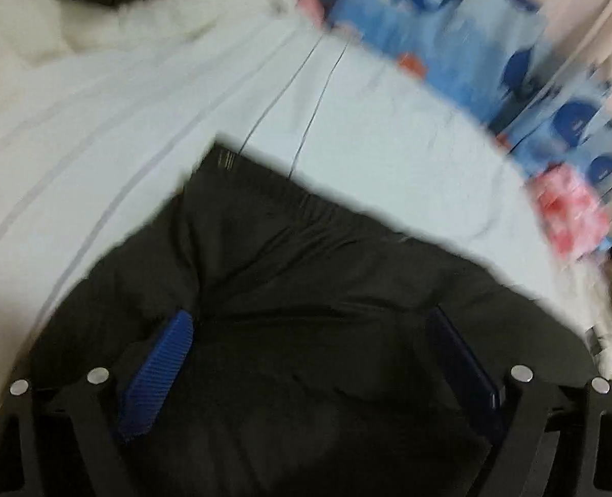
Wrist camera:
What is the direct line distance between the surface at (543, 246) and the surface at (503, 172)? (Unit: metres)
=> 0.204 metres
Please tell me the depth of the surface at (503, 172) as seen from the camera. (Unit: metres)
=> 0.609 metres
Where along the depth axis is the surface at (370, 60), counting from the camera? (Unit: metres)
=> 0.603 metres
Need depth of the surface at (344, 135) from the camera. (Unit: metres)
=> 0.370 metres
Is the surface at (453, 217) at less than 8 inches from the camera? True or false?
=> false
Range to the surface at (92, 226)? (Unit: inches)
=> 5.8 inches
